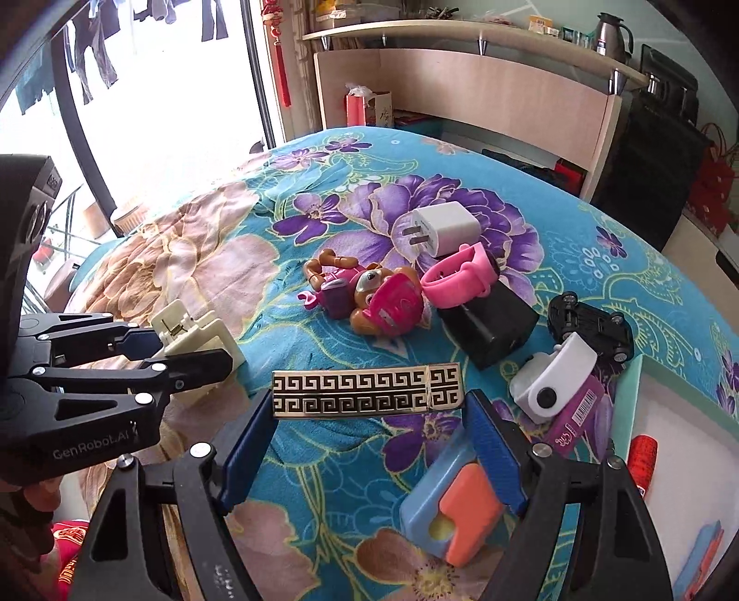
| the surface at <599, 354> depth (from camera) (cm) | 13.8 |
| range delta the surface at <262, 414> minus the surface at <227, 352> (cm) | -4.3 |
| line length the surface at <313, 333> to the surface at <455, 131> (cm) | 171.2 |
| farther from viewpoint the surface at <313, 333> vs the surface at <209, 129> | surface at <209, 129> |
